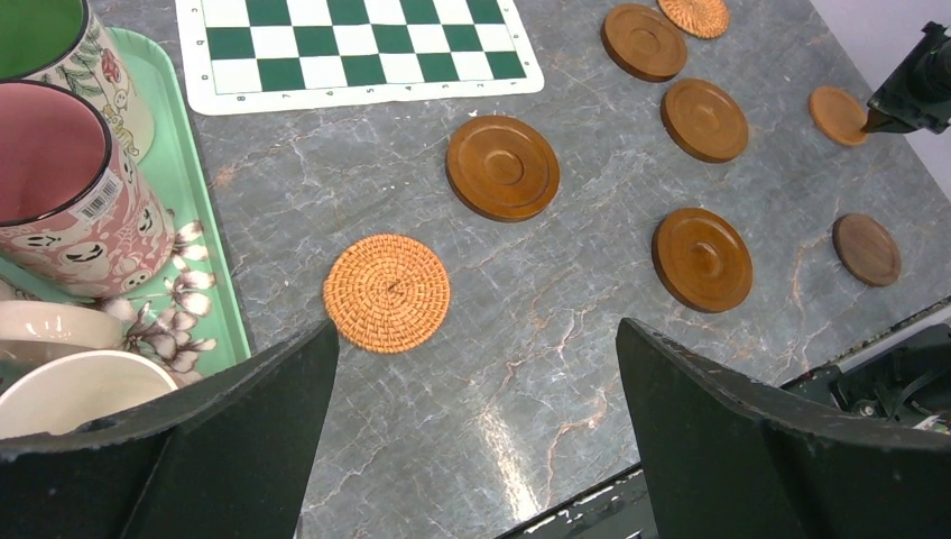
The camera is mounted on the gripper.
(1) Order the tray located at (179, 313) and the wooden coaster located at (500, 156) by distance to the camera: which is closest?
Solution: tray
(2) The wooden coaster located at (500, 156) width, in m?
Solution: 0.11
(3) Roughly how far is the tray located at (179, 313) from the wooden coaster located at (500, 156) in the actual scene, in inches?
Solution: 12
